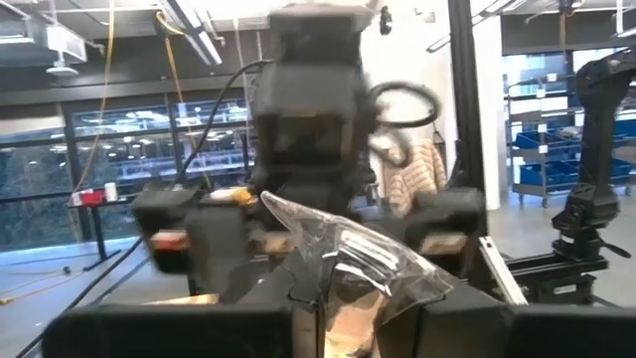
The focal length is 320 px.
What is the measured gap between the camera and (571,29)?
14.808 ft

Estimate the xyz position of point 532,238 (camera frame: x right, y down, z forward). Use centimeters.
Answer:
(213.2, 56.5, 320.4)

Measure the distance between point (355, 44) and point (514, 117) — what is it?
16.963 ft

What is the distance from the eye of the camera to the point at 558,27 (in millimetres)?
4521

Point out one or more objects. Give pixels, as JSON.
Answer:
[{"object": "clear plastic sachet", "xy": [354, 261]}]

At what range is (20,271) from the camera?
3680 mm

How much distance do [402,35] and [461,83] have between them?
4.035 m

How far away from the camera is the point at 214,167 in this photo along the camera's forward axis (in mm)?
4215

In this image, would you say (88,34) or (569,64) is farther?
(569,64)

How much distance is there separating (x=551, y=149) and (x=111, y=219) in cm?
602.8

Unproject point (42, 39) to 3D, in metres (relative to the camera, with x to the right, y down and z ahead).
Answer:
(-3.136, -1.609, 3.595)

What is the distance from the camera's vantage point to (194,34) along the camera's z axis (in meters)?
3.798

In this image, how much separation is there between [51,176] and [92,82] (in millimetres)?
1343

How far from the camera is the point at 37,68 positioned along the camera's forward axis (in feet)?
13.433

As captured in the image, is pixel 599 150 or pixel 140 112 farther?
pixel 140 112

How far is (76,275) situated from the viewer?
132.45 inches

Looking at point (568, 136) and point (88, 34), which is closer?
point (88, 34)

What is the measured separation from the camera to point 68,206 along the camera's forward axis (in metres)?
4.131
